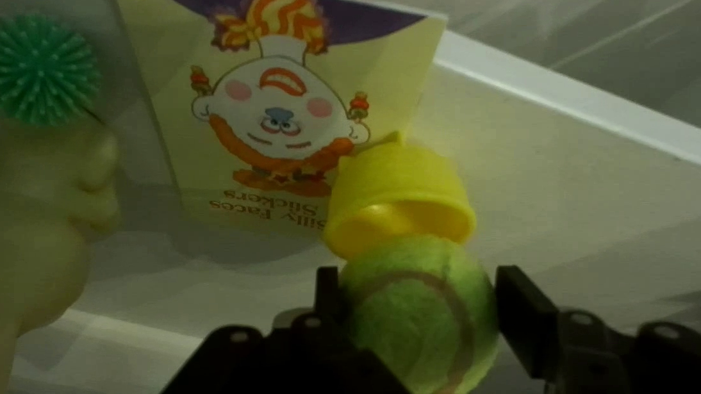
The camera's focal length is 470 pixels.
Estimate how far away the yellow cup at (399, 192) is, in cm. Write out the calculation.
Real size: about 5.0 cm
Opposite edges: (329, 203), (462, 183)
Size in the image = sqrt((462 - 329)^2 + (203 - 183)^2) = 134 px
Depth = focal length * real size / size in the image = 470 * 5.0 / 134 = 17.5 cm
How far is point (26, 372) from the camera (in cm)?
44.5
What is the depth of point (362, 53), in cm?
15.4
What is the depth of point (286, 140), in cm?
19.6
